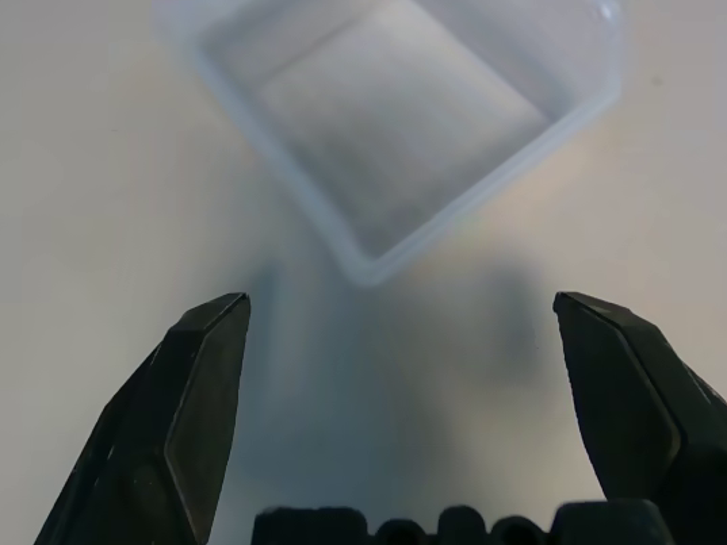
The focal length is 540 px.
Input: Distance of the box @ (389, 98) from camera < 30 centimetres? (Y/N)
Output: Y
Input: Need to know if the spot at (102, 152) is further from the camera than the spot at (496, 436). (Y/N)
Output: Y
Input: The spot at (287, 185) is further than the spot at (553, 436) by how much? Answer in centimeters.
Output: 3.9
Input: Depth to the spot at (153, 302), please. Answer in centimeters.
Output: 16.9
Input: How much distance separates the camera from the spot at (363, 60)? Answer in centimeters.
Output: 19.8
Input: what is distance of the spot at (419, 476) to the camera
Answer in centimeters.
Output: 14.2
Input: Could you work out the distance between the spot at (153, 302) and the box @ (389, 98)? Answer in centimeters.
Output: 10.7
